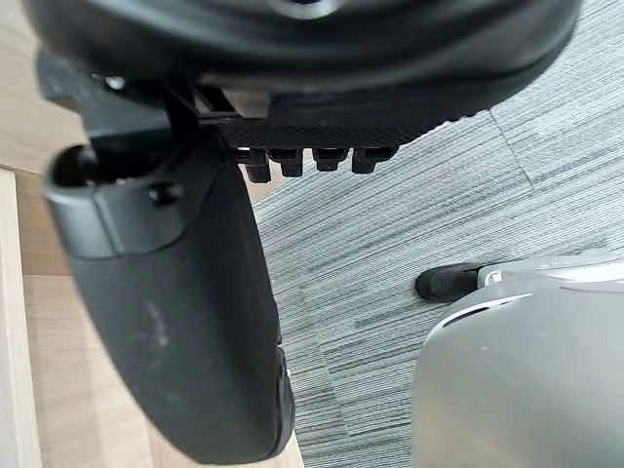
Operator: Tell me how far into the scene the spot at column 543, row 192 sits, measured from the camera. Use inches. A rough figure will do. Format: JSON
Robot: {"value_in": 20}
Operator: Which one's nearer, the spot at column 304, row 69 or the spot at column 604, row 89? Format: JSON
Robot: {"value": "spot at column 304, row 69"}
Operator: How much extra depth does the spot at column 584, row 195 have over the spot at column 185, row 94? Use inches. A rough figure will do. Format: JSON
Robot: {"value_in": 17}
